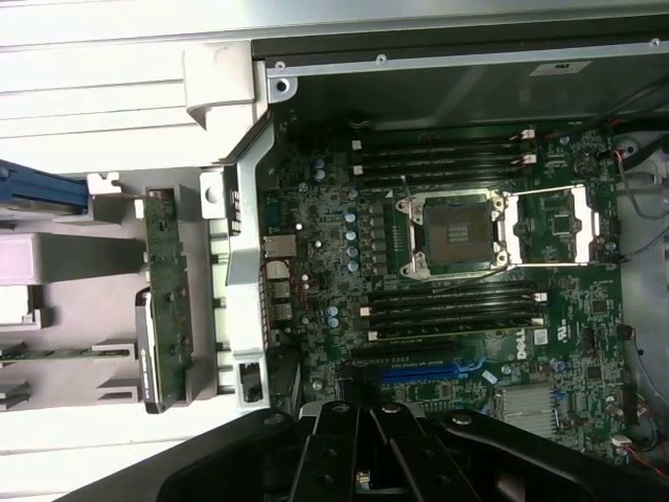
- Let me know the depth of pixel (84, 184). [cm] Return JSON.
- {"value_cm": 32.4}
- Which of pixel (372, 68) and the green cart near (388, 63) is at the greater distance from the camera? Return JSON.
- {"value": null}
